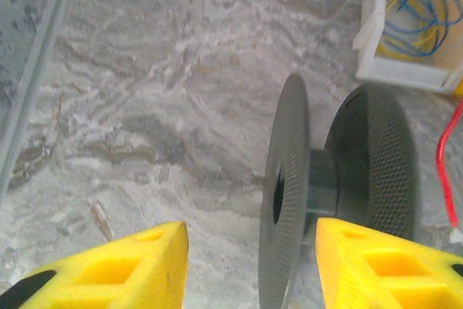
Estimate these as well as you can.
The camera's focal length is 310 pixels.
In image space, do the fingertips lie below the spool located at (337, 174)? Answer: Yes
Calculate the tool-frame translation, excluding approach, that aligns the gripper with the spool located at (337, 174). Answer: Right: 7.2 centimetres; down: 7.8 centimetres
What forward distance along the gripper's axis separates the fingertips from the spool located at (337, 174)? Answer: 14.0 centimetres
